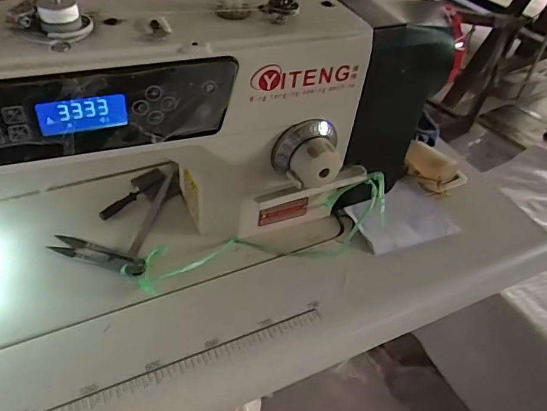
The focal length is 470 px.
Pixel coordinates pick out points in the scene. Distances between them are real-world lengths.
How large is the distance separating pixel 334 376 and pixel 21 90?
695 mm

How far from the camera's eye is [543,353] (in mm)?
590

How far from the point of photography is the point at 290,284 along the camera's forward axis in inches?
17.66

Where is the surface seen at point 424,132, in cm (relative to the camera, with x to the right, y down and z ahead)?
(19.4, -9.4, 60.9)

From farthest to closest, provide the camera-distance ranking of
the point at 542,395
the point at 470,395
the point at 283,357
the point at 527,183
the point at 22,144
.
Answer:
the point at 527,183, the point at 470,395, the point at 542,395, the point at 283,357, the point at 22,144

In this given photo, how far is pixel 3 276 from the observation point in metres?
0.426

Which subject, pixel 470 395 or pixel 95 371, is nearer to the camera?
pixel 95 371

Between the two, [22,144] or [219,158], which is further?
[219,158]

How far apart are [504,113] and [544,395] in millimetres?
914

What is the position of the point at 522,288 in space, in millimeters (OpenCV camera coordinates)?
(344, 115, 655)

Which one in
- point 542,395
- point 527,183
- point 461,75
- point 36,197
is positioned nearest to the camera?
point 36,197

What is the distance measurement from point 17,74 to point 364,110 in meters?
0.295

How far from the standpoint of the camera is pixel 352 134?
17.99 inches

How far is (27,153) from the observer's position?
1.051 feet

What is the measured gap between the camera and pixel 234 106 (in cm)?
37.0

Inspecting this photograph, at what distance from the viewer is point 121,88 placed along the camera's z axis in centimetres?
31.9

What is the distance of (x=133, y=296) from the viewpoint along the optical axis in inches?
16.54

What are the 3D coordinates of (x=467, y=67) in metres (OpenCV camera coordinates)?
(0.684, -0.485, 1.668)

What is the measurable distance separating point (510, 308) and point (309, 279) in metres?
0.343

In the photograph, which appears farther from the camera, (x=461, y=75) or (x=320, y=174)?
(x=461, y=75)

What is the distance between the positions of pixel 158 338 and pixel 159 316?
0.062 ft

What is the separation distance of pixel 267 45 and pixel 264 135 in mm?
83

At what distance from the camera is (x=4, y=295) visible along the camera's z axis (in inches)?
16.29
